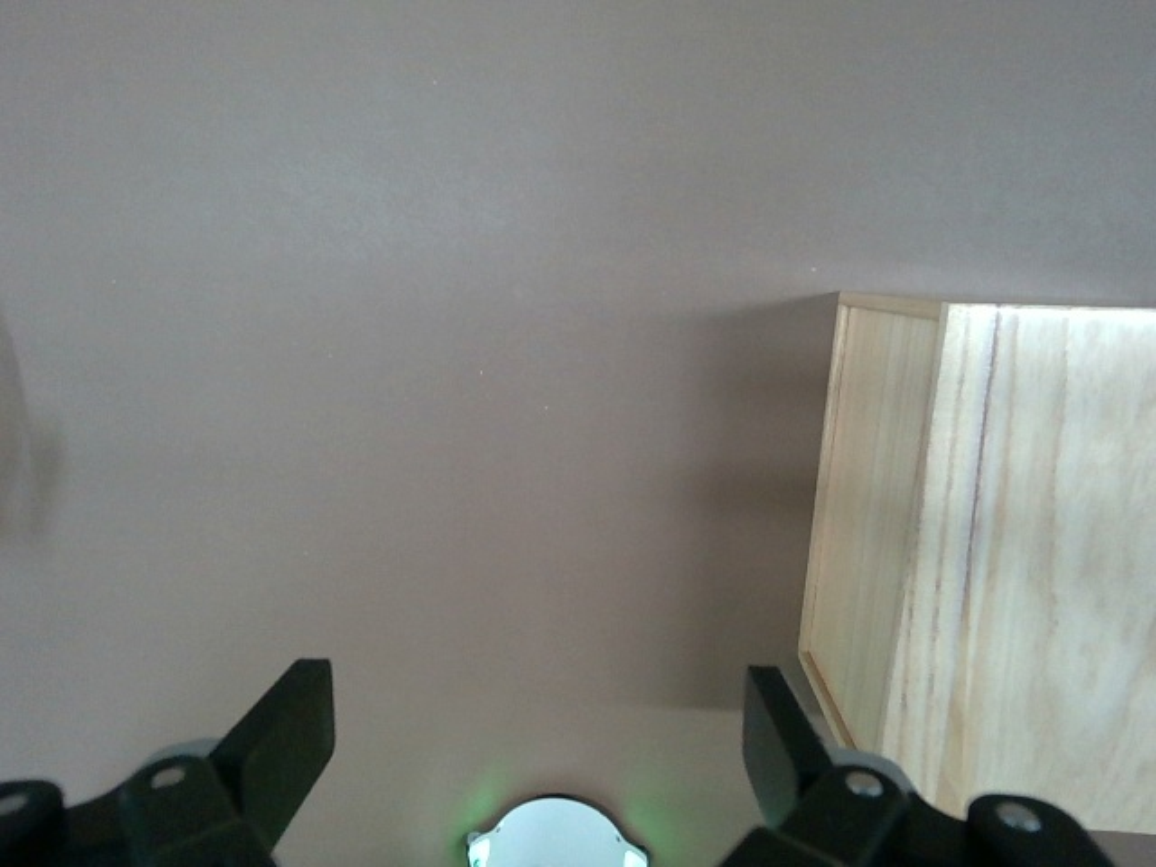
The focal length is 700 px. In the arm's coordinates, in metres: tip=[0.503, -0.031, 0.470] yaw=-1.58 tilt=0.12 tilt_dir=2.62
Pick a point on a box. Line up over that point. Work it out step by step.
Box: pixel (985, 578)
Going straight down, the gripper lands at: (604, 408)
Gap right in the picture ≈ 0.241 m
Gap up in the picture ≈ -0.076 m
Picture right, in the arm's axes = (cos(yaw), sin(yaw)) = (cos(-1.58), sin(-1.58)) = (-0.009, -1.000)
Picture up, in the arm's axes = (-sin(yaw), cos(yaw)) = (1.000, -0.009)
Move = gap right × picture right + gap up × picture up = 0.241 × (-0.009, -1.000) + (-0.076) × (1.000, -0.009) = (-0.078, -0.240) m
Goal = tip + move = (0.503, -0.031) + (-0.078, -0.240) = (0.425, -0.271) m
Length of the move = √((-0.078)² + (-0.240)²) = 0.252 m
Lined up before moving (within 0.02 m)? 0.252 ≥ 0.02, so no
